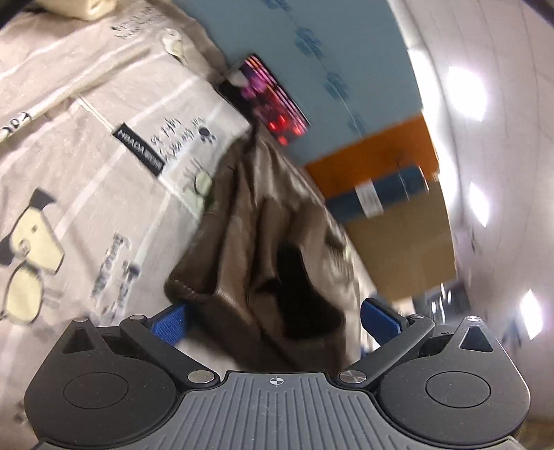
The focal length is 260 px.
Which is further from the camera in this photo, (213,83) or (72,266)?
(213,83)

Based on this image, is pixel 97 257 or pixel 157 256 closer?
pixel 97 257

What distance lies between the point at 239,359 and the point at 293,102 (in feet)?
1.130

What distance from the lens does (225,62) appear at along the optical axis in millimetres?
282

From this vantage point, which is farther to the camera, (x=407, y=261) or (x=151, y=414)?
(x=407, y=261)

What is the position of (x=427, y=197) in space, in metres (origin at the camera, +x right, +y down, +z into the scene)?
(0.359, -0.098, 0.546)

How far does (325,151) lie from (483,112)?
11.204ft

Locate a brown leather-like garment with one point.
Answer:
(256,249)

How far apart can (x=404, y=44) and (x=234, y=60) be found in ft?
0.814

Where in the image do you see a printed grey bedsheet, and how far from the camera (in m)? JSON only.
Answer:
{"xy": [87, 145], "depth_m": 0.107}

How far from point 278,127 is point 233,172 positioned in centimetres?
18.7

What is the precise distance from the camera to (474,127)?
105.74 inches

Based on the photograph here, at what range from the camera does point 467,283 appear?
4639mm

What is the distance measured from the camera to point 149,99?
16.4cm

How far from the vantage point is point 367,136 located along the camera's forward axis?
44.8 cm

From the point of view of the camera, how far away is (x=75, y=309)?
3.25 inches

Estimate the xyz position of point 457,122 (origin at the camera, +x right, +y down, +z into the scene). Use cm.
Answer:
(292.7, -190.1, 316.7)

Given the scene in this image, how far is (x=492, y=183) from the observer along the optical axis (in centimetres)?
285.3

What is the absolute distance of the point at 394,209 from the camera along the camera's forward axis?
0.584m
